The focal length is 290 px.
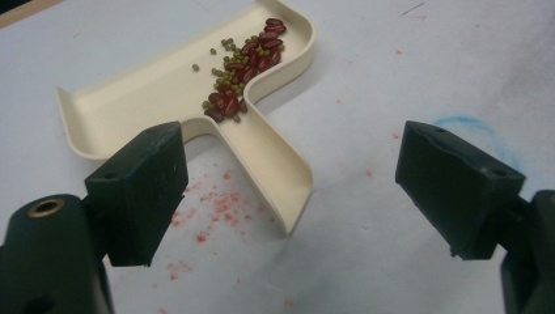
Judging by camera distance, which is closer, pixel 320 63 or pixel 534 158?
pixel 534 158

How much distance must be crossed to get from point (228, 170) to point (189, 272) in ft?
0.187

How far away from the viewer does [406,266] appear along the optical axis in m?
0.125

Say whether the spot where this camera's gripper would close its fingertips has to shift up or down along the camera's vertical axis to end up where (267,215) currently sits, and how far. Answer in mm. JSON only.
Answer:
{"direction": "down", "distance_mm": 34}

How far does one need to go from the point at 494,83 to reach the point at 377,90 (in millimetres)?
69

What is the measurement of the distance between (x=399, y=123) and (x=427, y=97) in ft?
0.090

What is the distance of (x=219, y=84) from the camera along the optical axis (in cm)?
20.0

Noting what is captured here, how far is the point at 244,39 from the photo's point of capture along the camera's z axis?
0.229m

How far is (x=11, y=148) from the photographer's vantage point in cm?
20.2

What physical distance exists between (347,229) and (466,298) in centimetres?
5.4

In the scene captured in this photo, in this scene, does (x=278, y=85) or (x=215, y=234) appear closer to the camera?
(x=215, y=234)

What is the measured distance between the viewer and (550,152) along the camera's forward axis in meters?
0.145

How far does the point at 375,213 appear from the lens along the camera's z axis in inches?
5.51

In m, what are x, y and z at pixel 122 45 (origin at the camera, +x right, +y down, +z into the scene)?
(-0.138, -0.099, 0.250)

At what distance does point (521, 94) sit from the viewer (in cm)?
16.6

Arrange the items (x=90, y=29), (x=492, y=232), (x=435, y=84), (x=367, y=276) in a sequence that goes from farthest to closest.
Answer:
(x=90, y=29)
(x=435, y=84)
(x=367, y=276)
(x=492, y=232)

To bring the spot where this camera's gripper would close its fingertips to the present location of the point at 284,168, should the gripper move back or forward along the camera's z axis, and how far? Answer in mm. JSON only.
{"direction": "forward", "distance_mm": 53}

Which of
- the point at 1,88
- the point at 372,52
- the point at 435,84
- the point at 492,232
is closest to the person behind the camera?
the point at 492,232

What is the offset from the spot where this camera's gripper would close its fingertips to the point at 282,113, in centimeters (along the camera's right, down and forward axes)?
(-0.2, -2.4, 7.5)

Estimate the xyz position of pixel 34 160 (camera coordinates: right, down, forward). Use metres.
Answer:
(-0.166, 0.002, 0.193)

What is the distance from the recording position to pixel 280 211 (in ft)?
0.482

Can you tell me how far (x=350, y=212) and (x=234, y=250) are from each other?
0.060 metres

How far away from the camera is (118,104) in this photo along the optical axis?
0.210 metres

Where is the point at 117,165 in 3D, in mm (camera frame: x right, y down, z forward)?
(-41, 2, 72)

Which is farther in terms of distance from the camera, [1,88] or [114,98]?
[1,88]

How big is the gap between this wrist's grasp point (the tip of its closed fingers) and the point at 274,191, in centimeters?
5.2

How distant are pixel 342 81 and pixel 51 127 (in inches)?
8.37
